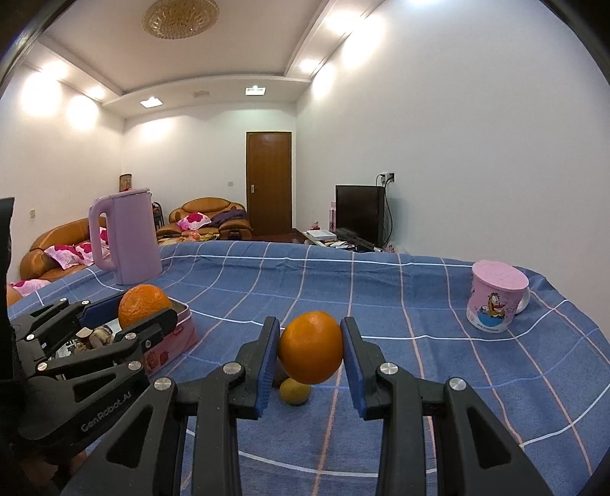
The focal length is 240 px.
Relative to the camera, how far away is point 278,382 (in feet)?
0.64

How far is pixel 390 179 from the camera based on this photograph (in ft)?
5.24

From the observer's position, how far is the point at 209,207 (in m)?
3.72

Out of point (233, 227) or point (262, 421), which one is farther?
point (233, 227)

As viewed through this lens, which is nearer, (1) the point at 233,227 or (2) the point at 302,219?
(1) the point at 233,227

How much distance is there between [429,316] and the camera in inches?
12.50

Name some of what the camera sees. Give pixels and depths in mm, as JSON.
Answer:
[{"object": "small yellow fruit", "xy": [294, 392], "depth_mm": 179}, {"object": "smoother orange", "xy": [311, 346], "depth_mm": 100}]

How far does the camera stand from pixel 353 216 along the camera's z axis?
1.93 metres

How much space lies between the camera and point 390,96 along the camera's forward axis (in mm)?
1375

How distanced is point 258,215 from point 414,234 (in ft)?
11.38

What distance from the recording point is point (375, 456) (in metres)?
0.13

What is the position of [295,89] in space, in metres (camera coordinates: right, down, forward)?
(-0.214, -3.034, 3.278)

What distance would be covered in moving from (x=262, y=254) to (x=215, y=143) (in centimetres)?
427.7

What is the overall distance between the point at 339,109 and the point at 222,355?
108.24 inches

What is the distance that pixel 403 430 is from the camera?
4.7cm

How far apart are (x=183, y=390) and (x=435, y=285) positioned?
1.320 ft

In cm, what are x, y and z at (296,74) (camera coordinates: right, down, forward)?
(-16.7, -292.7, 279.1)

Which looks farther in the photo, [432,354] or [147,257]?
[147,257]
